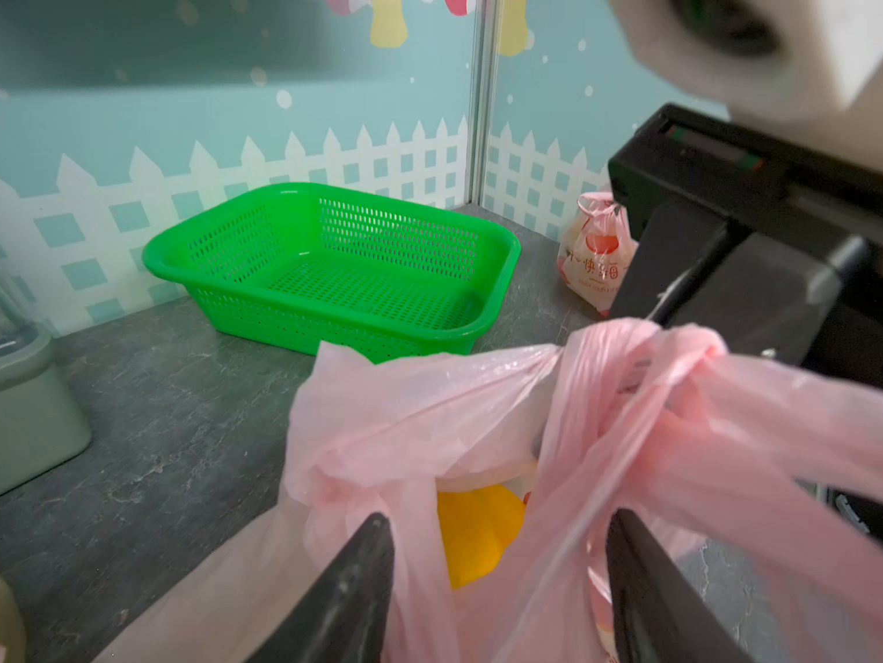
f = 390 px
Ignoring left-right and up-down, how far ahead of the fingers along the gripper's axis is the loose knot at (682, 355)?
0.4 inches
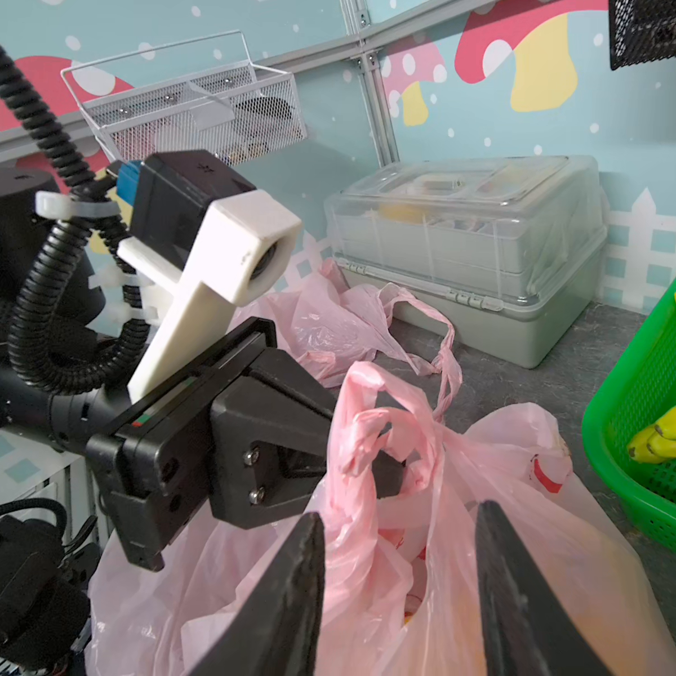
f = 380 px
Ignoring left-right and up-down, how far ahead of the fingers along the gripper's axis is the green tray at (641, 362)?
10.2 inches
